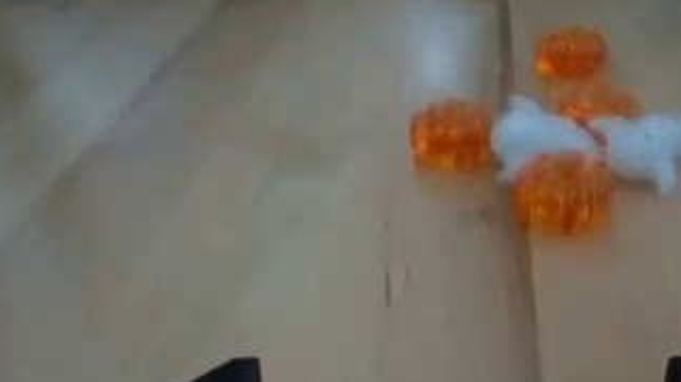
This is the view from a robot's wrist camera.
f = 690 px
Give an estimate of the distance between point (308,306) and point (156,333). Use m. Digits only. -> 0.033
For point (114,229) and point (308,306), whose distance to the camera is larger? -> point (114,229)
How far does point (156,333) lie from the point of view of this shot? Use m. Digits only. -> 0.152
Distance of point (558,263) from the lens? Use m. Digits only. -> 0.151
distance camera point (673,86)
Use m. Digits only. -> 0.212
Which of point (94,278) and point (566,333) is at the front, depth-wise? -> point (566,333)
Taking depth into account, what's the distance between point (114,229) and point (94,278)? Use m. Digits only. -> 0.020
